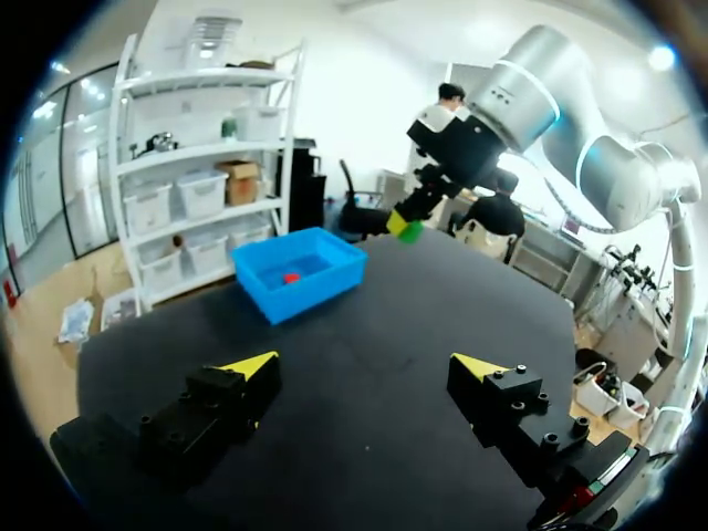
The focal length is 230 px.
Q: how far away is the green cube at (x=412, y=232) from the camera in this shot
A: 30.9 centimetres
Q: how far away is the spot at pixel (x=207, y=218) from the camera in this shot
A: 110.8 centimetres
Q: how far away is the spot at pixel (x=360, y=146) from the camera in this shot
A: 232.1 centimetres
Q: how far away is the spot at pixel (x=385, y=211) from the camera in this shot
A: 172.9 centimetres
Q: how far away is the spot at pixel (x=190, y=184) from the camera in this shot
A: 93.0 centimetres
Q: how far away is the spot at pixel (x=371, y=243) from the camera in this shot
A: 71.1 centimetres
